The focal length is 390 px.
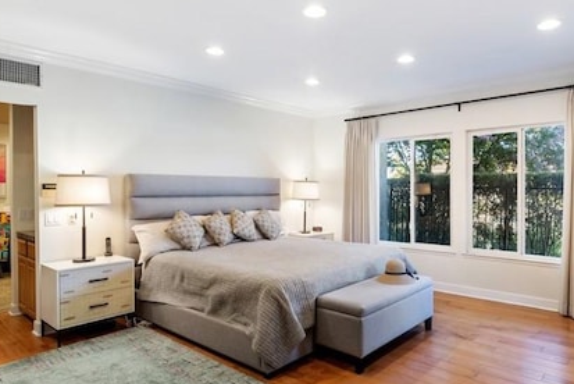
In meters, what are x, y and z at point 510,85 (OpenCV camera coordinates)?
(2.64, -1.25, 4.34)

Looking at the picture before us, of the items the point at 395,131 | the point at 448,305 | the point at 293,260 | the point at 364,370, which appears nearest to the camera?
the point at 364,370

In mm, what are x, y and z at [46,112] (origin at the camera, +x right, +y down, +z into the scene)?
(-2217, -746, 4010)

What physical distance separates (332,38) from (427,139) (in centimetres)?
248

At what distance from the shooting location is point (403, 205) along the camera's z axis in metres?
5.51

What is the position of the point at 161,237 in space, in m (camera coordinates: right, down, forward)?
(-1.27, 0.48, 4.29)

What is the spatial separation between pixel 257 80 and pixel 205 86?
2.52ft

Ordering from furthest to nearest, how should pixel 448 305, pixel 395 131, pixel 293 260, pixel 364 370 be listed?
pixel 395 131
pixel 448 305
pixel 293 260
pixel 364 370

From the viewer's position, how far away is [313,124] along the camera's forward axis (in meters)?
6.58

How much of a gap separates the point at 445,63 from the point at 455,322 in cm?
265

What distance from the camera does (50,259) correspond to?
4038 mm

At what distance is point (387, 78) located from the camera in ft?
14.6

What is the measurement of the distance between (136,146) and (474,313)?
13.6 ft

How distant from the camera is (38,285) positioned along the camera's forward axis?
3946 mm

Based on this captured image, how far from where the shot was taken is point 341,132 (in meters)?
6.19

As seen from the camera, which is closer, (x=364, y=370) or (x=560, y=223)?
(x=364, y=370)

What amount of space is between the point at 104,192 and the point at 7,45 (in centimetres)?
148

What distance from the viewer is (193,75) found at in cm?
467

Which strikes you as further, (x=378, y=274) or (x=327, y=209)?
(x=327, y=209)

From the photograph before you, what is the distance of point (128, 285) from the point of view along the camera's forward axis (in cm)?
398

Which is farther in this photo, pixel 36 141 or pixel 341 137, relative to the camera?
pixel 341 137

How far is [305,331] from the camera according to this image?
3.01 metres

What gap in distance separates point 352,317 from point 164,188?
9.05 feet
